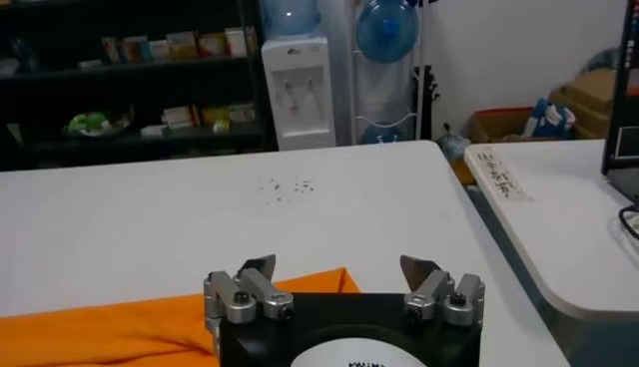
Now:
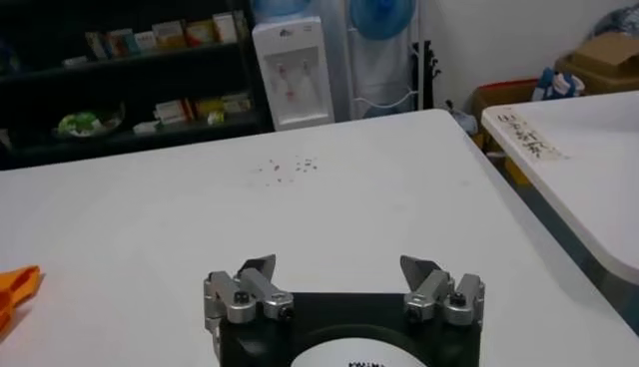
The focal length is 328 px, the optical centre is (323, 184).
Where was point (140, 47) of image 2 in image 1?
[153, 54]
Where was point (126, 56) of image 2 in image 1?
[139, 62]
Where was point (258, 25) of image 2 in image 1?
[267, 42]
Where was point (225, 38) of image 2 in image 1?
[235, 52]
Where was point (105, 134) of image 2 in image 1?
[113, 134]
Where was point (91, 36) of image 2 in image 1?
[107, 41]
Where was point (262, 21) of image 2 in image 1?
[271, 38]
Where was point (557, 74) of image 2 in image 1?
[550, 105]
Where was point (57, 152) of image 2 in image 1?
[65, 149]
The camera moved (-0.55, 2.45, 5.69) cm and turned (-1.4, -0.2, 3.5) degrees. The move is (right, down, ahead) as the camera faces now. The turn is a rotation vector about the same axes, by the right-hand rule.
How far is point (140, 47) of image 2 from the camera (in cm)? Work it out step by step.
Same point in image 1: (153, 54)
Lens distortion: small
With the camera's turn undone = (153, 54) rotated by (1.4, 0.2, -3.5) degrees = (145, 56)
Parallax in y = 56 - 47 = 9 px, too small to triangulate
Estimated depth ≈ 165.4 cm
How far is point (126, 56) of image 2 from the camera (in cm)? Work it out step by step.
Same point in image 1: (139, 62)
Lens distortion: small
With the camera's turn undone = (139, 62) rotated by (1.4, 0.2, -3.5) degrees = (131, 65)
Parallax in y = 65 - 56 = 9 px, too small to triangulate
Estimated depth ≈ 164.2 cm
